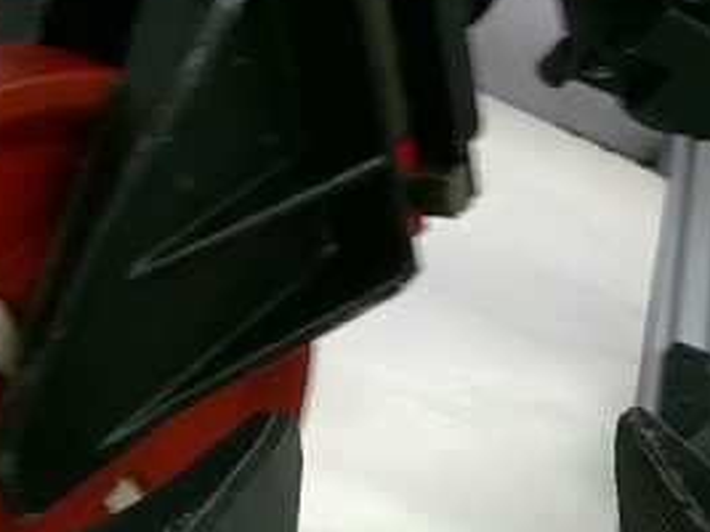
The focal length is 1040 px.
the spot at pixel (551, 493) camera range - 59.9 cm.
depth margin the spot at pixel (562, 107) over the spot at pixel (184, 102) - 64.2 cm.
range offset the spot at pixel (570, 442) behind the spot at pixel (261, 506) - 49.7 cm.
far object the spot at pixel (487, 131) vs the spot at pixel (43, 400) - The spot at pixel (487, 131).
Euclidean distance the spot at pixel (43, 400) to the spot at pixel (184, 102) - 4.6 cm.
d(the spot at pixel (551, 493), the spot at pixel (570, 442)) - 3.8 cm.
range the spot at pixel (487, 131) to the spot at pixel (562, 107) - 8.4 cm.
